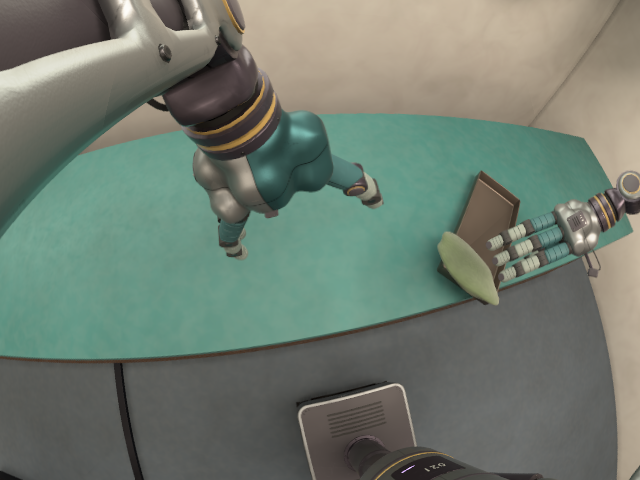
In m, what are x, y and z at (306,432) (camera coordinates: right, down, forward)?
(-0.062, 0.879, 1.118)

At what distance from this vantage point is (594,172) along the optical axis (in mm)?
1319

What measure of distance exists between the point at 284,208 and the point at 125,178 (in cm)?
61.0

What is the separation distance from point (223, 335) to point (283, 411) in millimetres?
958

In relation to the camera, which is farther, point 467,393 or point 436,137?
point 467,393

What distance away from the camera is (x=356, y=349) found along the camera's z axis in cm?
157.4

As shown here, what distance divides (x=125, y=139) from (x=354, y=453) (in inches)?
97.20

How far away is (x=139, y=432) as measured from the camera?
1188 mm

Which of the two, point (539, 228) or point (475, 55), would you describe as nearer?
point (539, 228)

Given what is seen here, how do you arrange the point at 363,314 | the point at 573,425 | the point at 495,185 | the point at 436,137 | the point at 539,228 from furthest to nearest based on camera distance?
the point at 573,425 > the point at 436,137 > the point at 495,185 > the point at 363,314 > the point at 539,228

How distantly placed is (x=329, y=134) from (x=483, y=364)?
1714 millimetres

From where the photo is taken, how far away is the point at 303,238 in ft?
2.81

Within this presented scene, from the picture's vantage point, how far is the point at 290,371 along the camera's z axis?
58.34 inches

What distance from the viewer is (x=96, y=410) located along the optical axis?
117.9 centimetres

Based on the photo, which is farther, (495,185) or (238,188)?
(495,185)

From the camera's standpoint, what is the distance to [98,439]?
109.9 cm

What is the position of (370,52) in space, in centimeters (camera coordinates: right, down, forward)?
(33.3, -123.7, 161.2)

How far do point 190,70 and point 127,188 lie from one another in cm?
101.1

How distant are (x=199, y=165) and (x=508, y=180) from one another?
1287mm

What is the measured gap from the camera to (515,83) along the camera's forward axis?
1936 mm

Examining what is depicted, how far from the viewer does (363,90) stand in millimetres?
1921

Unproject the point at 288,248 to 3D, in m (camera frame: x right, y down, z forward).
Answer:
(-0.092, 0.025, 0.837)

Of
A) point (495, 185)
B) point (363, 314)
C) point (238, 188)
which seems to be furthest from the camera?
point (495, 185)
